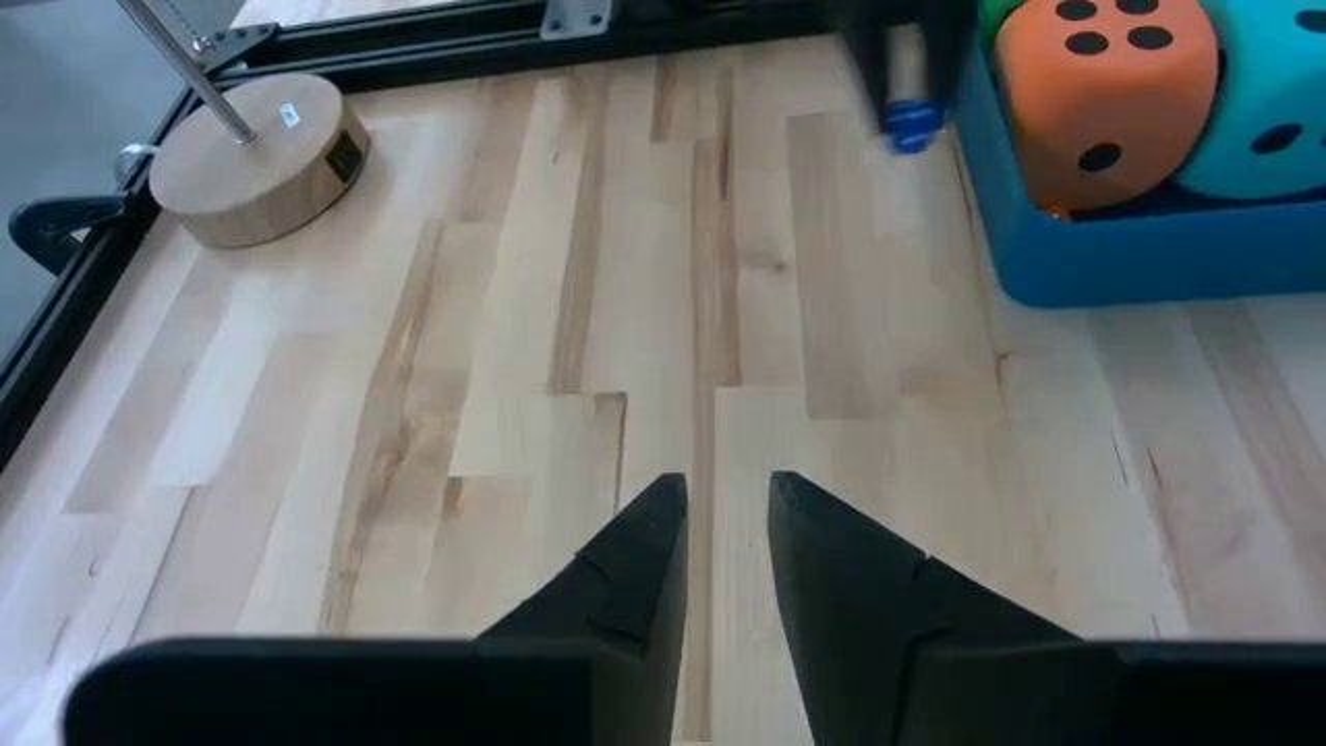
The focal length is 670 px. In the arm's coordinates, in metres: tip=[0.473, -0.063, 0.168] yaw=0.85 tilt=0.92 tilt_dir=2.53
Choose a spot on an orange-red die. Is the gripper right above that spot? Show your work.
Orange-red die: at (1107, 61)
Going straight down, the gripper lands at: (768, 675)
Error right in the picture ≈ 0.169 m
Error up in the picture ≈ 0.230 m
Picture right, in the arm's axes = (cos(yaw), sin(yaw)) = (cos(0.85), sin(0.85)) = (0.660, 0.751)
Picture up, in the arm's axes = (-sin(yaw), cos(yaw)) = (-0.751, 0.660)
Move = error right × picture right + error up × picture up = 0.169 × (0.660, 0.751) + 0.230 × (-0.751, 0.660) = (-0.061, 0.279) m
Target = tip + move = (0.473, -0.063) + (-0.061, 0.279) = (0.412, 0.216) m
Distance to move = √((-0.061)² + 0.279²) = 0.286 m
Lined up (within 0.02 m)? 0.286 ≥ 0.02, so no
